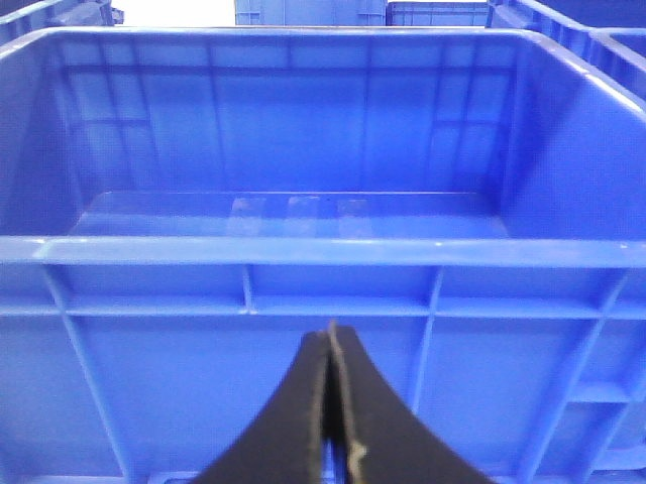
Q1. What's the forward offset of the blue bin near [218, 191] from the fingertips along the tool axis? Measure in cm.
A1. About 36.3 centimeters

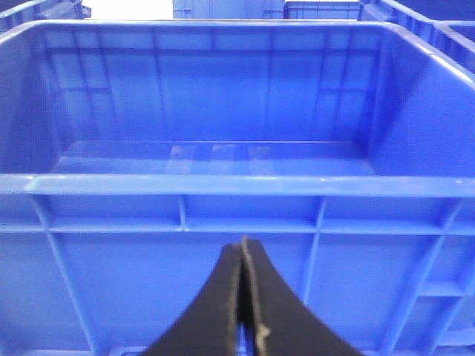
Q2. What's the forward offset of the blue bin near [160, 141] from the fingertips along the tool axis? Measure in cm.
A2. About 36.3 centimeters

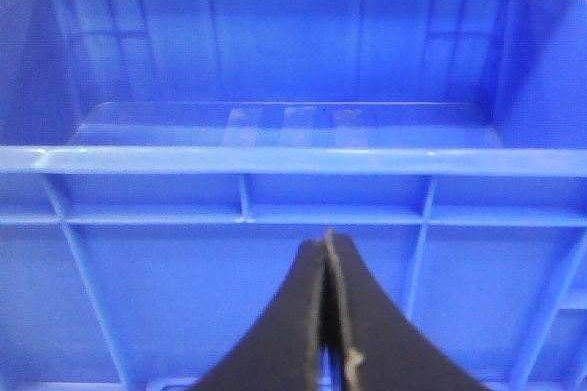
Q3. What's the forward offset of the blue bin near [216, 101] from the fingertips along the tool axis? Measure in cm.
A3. About 36.4 centimeters

